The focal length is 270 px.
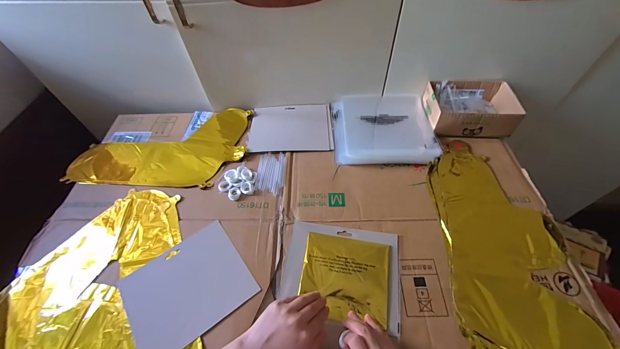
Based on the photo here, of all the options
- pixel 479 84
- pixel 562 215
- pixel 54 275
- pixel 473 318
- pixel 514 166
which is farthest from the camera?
pixel 562 215

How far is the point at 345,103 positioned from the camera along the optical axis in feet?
2.300

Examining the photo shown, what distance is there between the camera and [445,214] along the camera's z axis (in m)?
0.521

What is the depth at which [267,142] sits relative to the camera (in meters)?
0.666

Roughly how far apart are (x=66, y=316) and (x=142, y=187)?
0.255 meters

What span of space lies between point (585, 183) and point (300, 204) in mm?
1260

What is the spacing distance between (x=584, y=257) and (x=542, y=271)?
54.8cm

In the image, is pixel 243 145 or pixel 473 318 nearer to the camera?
pixel 473 318

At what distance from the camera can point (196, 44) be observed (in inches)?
23.22

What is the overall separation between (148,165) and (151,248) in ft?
0.682

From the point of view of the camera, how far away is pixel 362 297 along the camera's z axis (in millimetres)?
444

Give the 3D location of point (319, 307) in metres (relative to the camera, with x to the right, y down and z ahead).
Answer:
(0.014, 0.207, 0.420)

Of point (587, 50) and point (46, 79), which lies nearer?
point (587, 50)

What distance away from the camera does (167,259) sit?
49.1 cm

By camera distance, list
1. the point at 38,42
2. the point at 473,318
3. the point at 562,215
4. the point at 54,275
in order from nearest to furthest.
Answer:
the point at 473,318, the point at 54,275, the point at 38,42, the point at 562,215

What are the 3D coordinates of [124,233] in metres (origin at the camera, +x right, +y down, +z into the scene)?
(-0.358, 0.114, 0.519)

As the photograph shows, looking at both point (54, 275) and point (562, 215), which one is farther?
point (562, 215)

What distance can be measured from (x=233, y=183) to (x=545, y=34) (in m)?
0.785

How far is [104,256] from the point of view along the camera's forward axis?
0.500 meters

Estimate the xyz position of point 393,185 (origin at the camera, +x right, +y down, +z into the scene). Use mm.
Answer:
(177, 23, 570)

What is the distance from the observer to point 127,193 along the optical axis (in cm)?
57.9

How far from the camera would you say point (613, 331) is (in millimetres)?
404

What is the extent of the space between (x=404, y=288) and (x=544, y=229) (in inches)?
11.55
